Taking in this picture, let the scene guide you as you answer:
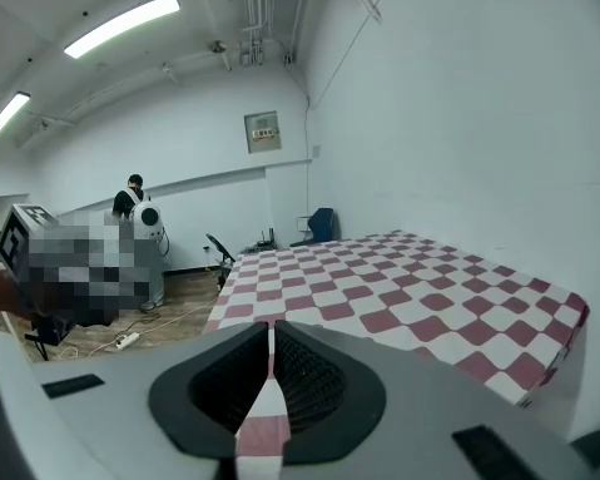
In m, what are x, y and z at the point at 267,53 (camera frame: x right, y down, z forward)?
(-0.370, -2.606, 1.921)

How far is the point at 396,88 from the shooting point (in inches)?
32.50

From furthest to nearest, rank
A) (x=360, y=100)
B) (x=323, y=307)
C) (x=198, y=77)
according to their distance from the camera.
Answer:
(x=198, y=77)
(x=360, y=100)
(x=323, y=307)

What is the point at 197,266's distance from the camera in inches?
108.85

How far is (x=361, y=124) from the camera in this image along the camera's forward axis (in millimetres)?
1290

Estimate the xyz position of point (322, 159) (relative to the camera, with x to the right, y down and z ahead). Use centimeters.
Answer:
(31.1, -104.2, 235.5)

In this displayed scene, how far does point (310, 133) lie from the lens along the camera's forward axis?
95.69 inches

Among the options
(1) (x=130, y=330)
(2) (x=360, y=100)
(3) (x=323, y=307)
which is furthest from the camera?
(1) (x=130, y=330)

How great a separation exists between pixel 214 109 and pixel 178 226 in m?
1.85

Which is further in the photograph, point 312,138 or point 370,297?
point 312,138

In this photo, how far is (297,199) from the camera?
2.70 meters

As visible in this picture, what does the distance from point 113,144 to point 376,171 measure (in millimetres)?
3743

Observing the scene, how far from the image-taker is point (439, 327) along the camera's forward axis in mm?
368

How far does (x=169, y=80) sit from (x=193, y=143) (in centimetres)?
116.3

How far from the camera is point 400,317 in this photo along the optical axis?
16.90 inches

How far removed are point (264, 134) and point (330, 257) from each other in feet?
7.35

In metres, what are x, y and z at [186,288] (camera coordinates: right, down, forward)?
(-1.539, 0.694, 2.271)

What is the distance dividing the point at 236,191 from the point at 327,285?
2.37 meters

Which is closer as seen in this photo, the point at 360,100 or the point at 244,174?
the point at 360,100

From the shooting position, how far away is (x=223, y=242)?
274.4cm

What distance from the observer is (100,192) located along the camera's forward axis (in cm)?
209.8

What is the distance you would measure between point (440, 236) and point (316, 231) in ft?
5.22
